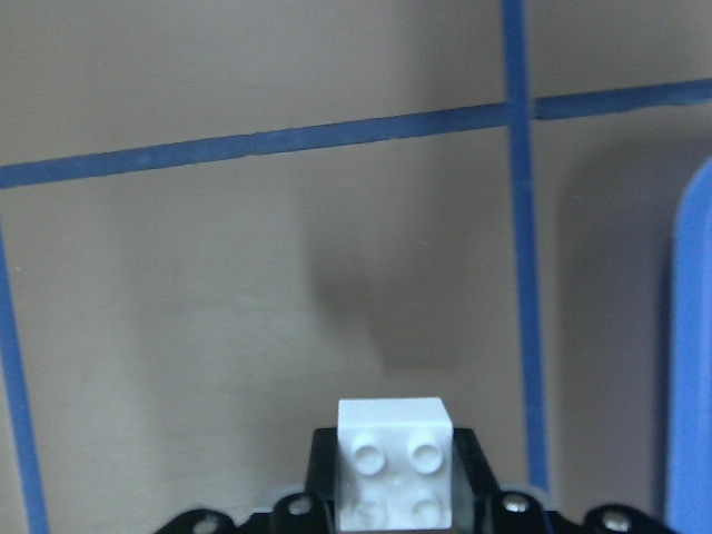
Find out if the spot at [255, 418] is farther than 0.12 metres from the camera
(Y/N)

Y.

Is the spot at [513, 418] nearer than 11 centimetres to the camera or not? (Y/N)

N.

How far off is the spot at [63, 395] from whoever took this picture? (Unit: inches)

Approximately 9.7 inches.

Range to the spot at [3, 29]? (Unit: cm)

Approximately 23.0 centimetres.

